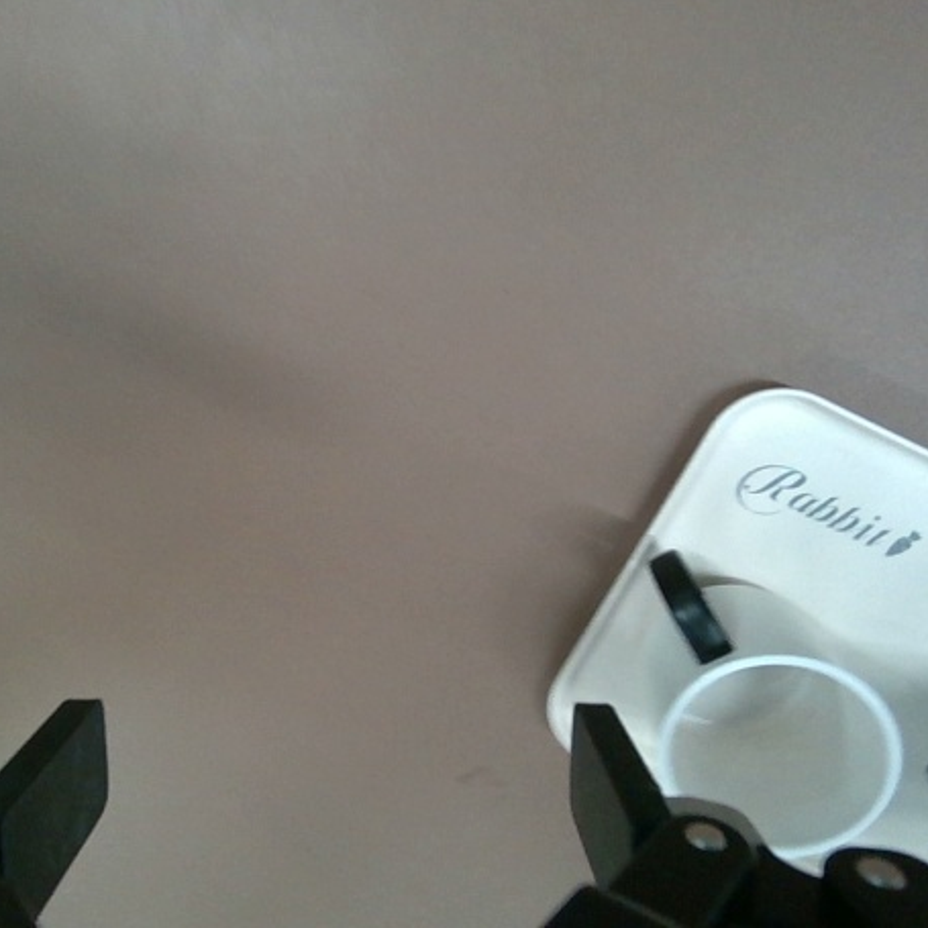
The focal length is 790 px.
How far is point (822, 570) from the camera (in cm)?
38.2
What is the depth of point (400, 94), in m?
0.365
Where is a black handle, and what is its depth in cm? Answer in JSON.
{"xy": [682, 596], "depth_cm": 33.4}
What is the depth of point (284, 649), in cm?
44.4
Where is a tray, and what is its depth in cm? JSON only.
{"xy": [800, 500], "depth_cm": 37.5}
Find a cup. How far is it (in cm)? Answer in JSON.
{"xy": [774, 733], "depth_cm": 38.8}
